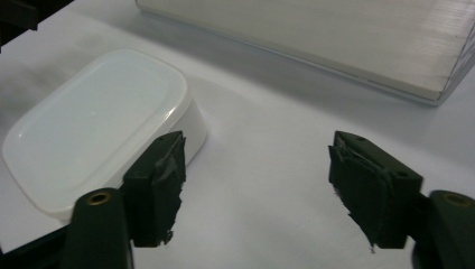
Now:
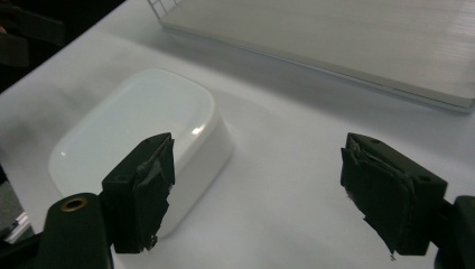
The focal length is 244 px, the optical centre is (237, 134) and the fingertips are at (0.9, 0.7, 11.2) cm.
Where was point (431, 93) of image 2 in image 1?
[403, 85]
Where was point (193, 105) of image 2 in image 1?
[164, 88]
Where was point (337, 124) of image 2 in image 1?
[314, 115]
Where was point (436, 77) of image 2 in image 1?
[408, 70]
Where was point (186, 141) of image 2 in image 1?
[154, 125]
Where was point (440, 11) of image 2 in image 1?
[414, 7]
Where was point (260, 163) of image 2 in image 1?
[236, 151]
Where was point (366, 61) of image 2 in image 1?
[344, 52]
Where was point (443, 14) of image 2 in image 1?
[416, 10]
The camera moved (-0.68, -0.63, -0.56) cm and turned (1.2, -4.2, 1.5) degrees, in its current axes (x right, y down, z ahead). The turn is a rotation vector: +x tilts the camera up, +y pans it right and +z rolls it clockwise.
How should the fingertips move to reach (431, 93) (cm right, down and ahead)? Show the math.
In image 1: (403, 85)
Lens distortion: small
With the camera's turn undone = (403, 85) rotated by (-1.2, 4.2, -1.5) degrees = (428, 83)
Parallax in y = 83 - 93 = -10 px
Pixels from centre = 83 - 134 = -51 px
Depth = (focal length · move down - pixels from centre · move ahead) / parallax = (244 · (-0.63) - (-51) · (-0.56)) / (-10) = (-153.72 - 28.56) / (-10) = -182.28 / (-10) = 18.2 cm
Right of the camera ≈ 14.7 cm
Down from the camera ≈ -3.1 cm
From the fingertips = (right, down, depth) - fingertips = (14.7, -3.1, 18.2) - (0.9, 0.7, 11.2) = (13.8, -3.8, 7.0) cm
Would the fingertips close on that exact spot? no
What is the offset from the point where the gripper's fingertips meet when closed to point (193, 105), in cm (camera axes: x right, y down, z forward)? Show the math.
In image 1: (164, 88)
Lens distortion: small
With the camera's turn undone = (164, 88) rotated by (-1.2, 4.2, -1.5) degrees = (182, 96)
Parallax in x = 182 - 193 = -11 px
Pixels from centre = 182 - 237 = -55 px
Depth = (focal length · move right - pixels from centre · move ahead) / parallax = (244 · (-0.68) - (-55) · (-0.56)) / (-11) = (-165.92 - 30.8) / (-11) = -196.72 / (-11) = 17.9 cm
Right of the camera = (x - centre x) · depth / focal length = (193 - 237) · 17.9 / 244 = -3.2 cm
Down from the camera = (y - centre y) · depth / focal length = (105 - 134) · 17.9 / 244 = -2.1 cm
From the fingertips = (right, down, depth) - fingertips = (-3.2, -2.1, 17.9) - (0.9, 0.7, 11.2) = (-4.1, -2.8, 6.7) cm
Would the fingertips close on that exact spot? no
